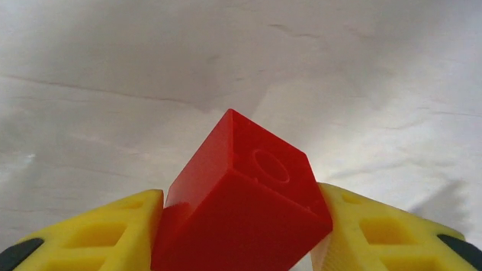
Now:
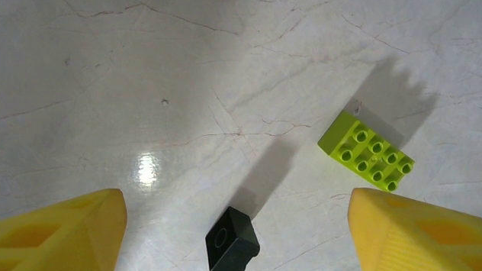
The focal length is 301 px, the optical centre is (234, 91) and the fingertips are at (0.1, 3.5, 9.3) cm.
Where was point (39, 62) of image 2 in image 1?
[185, 49]
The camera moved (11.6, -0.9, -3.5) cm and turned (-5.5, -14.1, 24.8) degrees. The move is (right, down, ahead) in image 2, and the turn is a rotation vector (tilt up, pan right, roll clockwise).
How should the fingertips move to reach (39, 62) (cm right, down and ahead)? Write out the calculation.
Same point in image 1: (185, 49)
Lens distortion: small
Corrected for the turn = (185, 49) rotated by (5.5, 14.1, -24.8) degrees = (238, 30)
Parallax in x = 238 − 39 = 199 px
Pixels from centre = 238 − 234 = 4 px
Depth = (focal length × move right − pixels from centre × move ahead) ÷ parallax = (301 × 11.6 − 4 × (-3.5)) ÷ 199 = (3491.6 − (-14)) ÷ 199 = 3505.6 ÷ 199 = 17.6 cm
Right of the camera ≈ -11.6 cm
Down from the camera ≈ -1.7 cm
From the fingertips = (right, down, depth) − fingertips = (-11.6, -1.7, 17.6) − (0.1, 3.5, 9.3) = (-11.7, -5.2, 8.3) cm
Between the fingers? no
